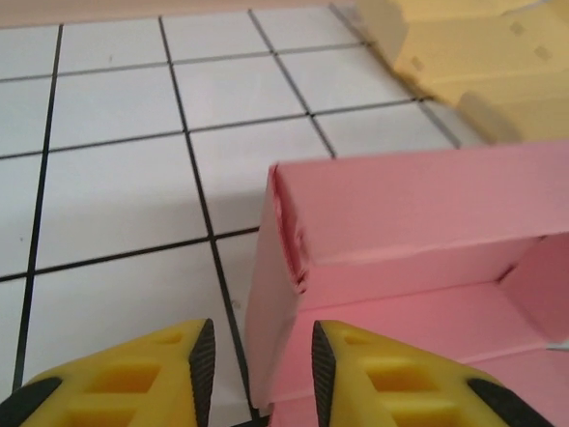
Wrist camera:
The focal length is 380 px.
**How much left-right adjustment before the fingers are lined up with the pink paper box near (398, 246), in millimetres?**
36 right

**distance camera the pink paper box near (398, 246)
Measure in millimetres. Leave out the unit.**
102

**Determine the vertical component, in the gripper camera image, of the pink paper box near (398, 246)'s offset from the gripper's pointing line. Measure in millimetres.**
15 up

